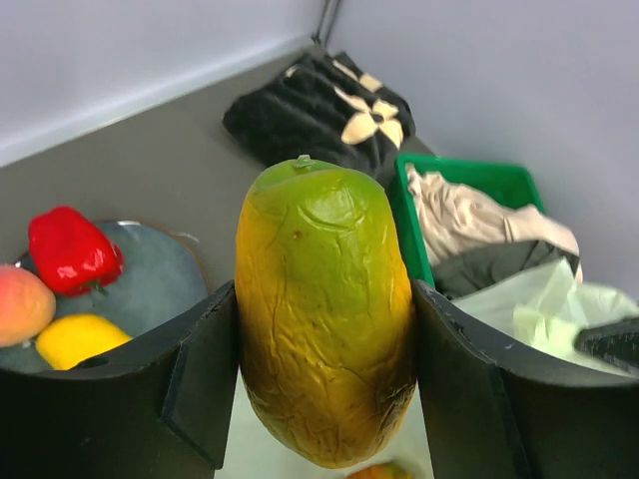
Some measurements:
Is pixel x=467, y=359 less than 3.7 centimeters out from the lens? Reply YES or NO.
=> NO
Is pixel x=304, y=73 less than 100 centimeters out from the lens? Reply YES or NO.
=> YES
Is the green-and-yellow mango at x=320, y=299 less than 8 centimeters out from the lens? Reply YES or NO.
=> NO
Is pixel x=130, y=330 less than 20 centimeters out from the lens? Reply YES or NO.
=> NO
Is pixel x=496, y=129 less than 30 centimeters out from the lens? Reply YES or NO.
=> NO
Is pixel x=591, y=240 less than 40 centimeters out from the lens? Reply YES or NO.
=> NO
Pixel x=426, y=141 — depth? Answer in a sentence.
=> I'd estimate 75.5 centimeters.
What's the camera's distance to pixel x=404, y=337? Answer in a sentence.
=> It's about 11.4 centimeters away.
